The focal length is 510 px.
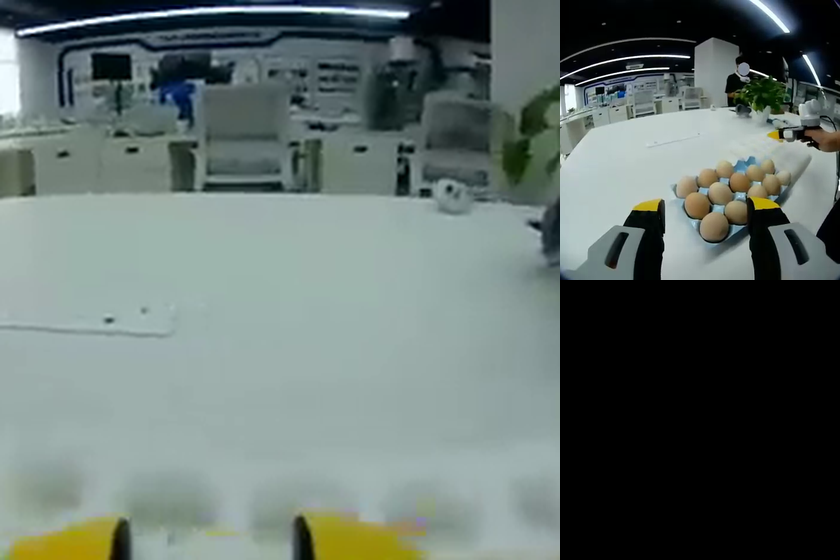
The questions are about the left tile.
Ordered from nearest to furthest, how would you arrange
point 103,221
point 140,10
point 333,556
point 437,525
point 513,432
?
point 333,556 → point 437,525 → point 513,432 → point 103,221 → point 140,10

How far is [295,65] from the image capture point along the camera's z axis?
224.99 inches

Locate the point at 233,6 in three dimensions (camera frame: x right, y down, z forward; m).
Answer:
(-0.481, -3.357, 5.477)

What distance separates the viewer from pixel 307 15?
557.8 centimetres

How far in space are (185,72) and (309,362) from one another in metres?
5.369

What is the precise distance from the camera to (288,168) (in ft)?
8.101

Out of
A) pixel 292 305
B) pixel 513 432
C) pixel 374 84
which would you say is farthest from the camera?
pixel 374 84

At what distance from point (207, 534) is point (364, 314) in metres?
0.292

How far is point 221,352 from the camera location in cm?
36.1

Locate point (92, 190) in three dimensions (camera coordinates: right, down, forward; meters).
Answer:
(-0.986, -0.482, 2.497)

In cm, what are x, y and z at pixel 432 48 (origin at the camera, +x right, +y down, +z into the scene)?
(203.2, -294.4, 578.9)

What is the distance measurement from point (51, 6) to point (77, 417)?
6.617m

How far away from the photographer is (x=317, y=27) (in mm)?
5629

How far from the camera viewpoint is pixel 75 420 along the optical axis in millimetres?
273

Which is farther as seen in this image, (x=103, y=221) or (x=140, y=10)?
(x=140, y=10)

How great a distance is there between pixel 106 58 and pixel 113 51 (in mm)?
831

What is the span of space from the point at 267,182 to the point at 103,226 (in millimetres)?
1823

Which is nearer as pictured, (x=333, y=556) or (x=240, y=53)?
(x=333, y=556)

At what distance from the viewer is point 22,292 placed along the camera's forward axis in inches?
17.97

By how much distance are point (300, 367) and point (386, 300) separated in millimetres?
154

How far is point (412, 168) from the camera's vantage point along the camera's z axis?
2506 millimetres

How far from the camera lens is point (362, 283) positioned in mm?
506

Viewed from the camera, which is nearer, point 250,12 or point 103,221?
point 103,221
